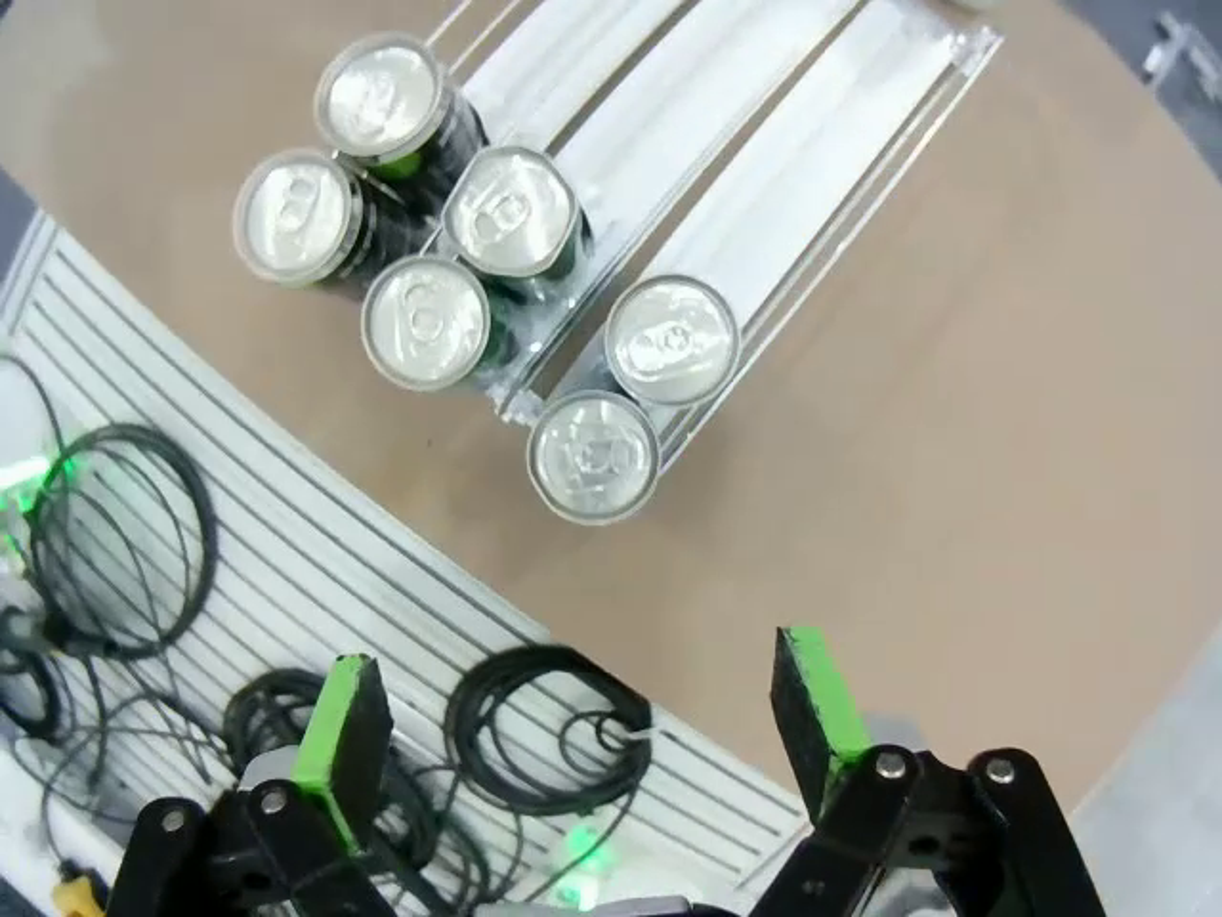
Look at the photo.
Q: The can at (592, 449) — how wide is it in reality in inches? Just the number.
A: 2.0
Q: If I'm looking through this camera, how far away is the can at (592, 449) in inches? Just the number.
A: 10.4
